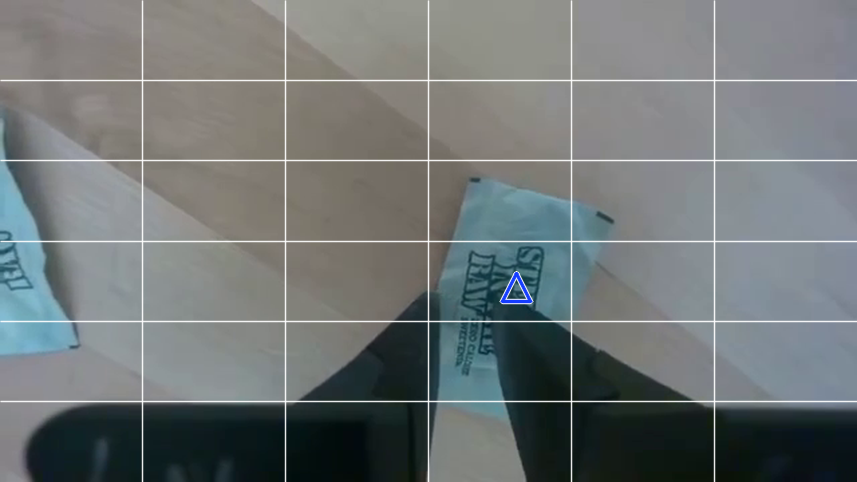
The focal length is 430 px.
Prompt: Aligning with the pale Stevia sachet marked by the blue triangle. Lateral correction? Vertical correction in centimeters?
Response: 1.1 cm to the right; 0.8 cm up

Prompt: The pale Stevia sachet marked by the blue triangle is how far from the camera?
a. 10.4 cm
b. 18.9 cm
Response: a

